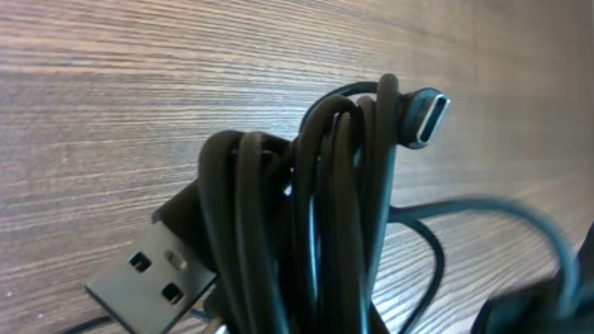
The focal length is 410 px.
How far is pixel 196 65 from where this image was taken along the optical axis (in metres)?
0.225

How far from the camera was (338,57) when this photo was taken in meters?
0.291

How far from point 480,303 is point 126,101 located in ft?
1.247

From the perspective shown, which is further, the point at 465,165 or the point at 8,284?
the point at 465,165

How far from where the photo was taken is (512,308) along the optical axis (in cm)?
10.0

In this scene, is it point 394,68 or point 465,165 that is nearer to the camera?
point 394,68

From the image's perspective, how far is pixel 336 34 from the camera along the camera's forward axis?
0.949ft

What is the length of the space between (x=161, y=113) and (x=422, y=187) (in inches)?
8.99

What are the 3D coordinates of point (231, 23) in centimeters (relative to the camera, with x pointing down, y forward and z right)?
(-8.3, 23.8, -3.8)

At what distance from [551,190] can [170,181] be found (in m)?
0.523

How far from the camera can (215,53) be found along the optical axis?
23.2 cm

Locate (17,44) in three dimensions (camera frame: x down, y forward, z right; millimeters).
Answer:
(-51, 178, -116)

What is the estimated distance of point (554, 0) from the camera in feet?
1.839

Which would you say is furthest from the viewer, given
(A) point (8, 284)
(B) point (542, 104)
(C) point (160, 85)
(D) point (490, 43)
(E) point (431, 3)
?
(B) point (542, 104)

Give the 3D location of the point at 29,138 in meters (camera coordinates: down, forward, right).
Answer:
(-0.012, 0.180, -0.111)

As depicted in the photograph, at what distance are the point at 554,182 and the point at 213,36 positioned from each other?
51.5 cm

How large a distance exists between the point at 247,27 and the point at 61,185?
130mm

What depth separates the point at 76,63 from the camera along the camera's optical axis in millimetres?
190

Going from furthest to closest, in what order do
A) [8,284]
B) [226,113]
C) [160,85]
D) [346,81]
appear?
1. [346,81]
2. [226,113]
3. [160,85]
4. [8,284]

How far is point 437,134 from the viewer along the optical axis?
1.199 ft

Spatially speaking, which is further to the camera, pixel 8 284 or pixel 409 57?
pixel 409 57

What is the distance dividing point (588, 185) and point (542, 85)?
232 millimetres

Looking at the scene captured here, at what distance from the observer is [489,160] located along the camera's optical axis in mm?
426
